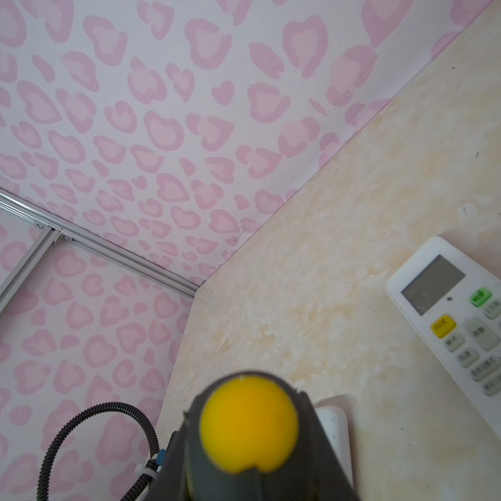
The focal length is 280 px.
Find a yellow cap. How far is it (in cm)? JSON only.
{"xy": [248, 420], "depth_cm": 6.2}
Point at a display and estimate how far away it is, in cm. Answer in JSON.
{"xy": [440, 275], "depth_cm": 19.1}
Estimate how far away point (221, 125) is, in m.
0.475
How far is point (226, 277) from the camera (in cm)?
62.2
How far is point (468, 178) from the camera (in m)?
0.223
